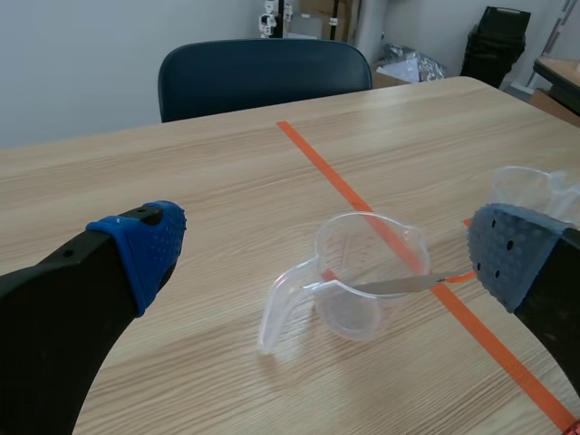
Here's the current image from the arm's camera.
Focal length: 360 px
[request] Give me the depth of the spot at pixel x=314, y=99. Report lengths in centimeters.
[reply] 70.4 centimeters
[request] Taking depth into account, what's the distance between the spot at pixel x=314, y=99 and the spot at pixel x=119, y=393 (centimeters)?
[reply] 59.9 centimeters
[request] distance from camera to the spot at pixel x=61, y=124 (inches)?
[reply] 53.8 inches
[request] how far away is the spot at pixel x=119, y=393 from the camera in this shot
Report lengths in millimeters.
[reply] 277 millimeters
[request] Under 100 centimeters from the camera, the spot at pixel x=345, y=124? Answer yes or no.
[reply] yes
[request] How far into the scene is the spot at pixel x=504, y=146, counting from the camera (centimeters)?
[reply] 62.1 centimeters
